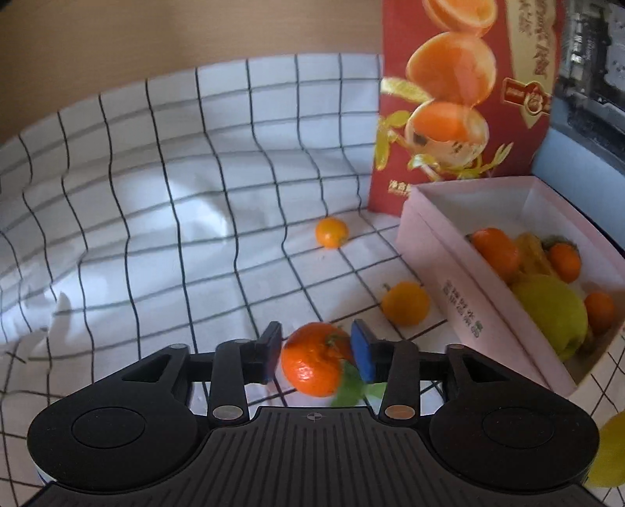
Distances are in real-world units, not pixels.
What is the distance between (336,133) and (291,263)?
151mm

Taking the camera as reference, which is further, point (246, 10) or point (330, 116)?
point (330, 116)

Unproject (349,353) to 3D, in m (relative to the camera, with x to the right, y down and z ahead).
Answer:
(0.019, 0.051, 0.148)

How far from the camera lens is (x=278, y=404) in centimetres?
16.5

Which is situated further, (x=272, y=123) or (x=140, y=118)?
(x=272, y=123)

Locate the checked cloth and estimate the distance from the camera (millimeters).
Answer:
[175, 218], 215 millimeters

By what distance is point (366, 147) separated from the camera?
313 millimetres

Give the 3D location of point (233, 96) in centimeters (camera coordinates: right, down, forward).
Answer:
(-7.3, -14.7, 23.1)

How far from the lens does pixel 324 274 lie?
244mm

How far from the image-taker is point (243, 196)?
0.772 ft

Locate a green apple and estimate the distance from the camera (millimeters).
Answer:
(550,312), 124 millimeters

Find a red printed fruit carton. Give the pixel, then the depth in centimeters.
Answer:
(465, 101), 20.7 centimeters

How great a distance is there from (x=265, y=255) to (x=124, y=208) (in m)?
0.13

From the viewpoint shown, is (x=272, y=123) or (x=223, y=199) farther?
(x=272, y=123)

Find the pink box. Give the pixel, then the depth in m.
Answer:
(437, 249), 0.205 m

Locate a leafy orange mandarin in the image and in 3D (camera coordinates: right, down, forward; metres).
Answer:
[314,361], at (0.001, 0.054, 0.147)

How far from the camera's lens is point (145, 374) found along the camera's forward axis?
73mm

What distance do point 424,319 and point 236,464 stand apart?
0.19 metres

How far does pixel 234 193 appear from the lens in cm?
23.1

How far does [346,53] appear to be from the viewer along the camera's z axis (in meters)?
0.24

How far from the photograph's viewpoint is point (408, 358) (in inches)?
3.38

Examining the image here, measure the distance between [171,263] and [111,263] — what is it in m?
0.05
